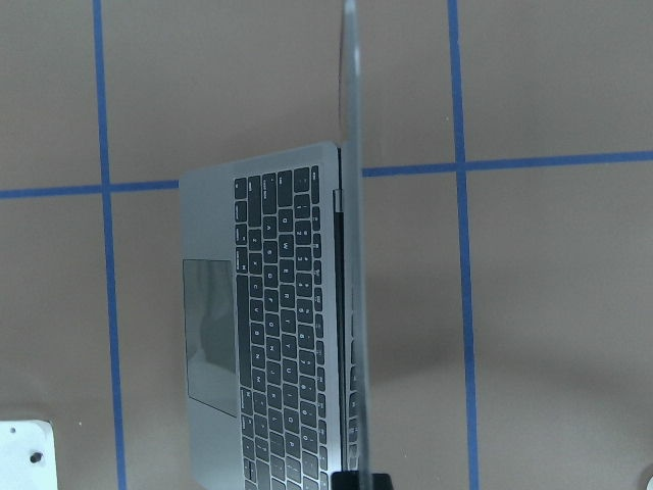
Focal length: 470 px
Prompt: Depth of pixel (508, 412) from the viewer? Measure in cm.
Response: 50.5 cm

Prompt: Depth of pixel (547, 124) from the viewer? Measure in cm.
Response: 49.7 cm

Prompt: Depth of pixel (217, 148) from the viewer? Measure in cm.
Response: 53.5 cm

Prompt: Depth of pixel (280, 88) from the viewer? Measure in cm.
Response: 52.7 cm

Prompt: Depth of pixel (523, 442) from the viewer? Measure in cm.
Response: 50.3 cm

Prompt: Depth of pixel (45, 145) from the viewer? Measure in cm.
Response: 55.7 cm

